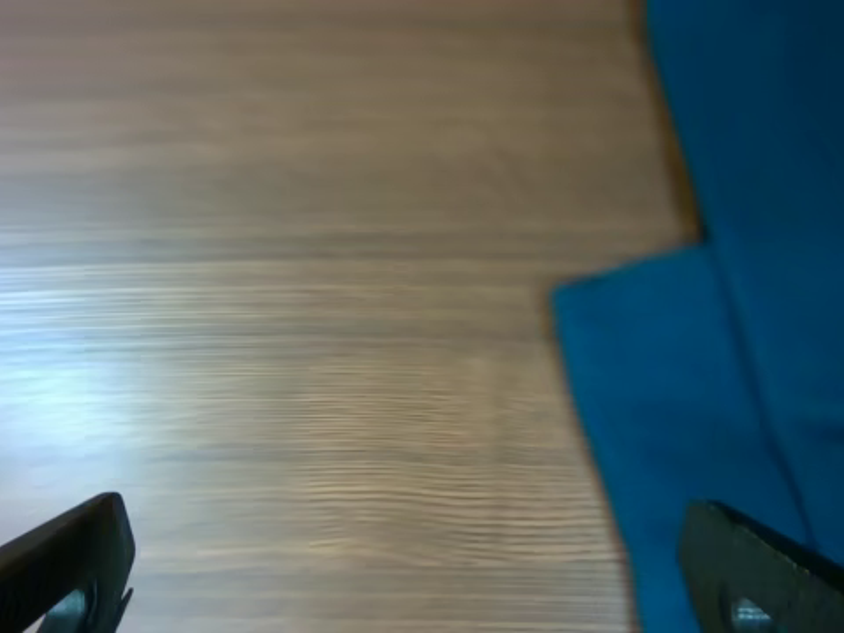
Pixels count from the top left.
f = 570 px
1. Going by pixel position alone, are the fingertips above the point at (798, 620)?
yes
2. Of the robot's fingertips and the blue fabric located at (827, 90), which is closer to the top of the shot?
the blue fabric located at (827, 90)
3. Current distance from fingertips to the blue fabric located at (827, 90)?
30.4 cm
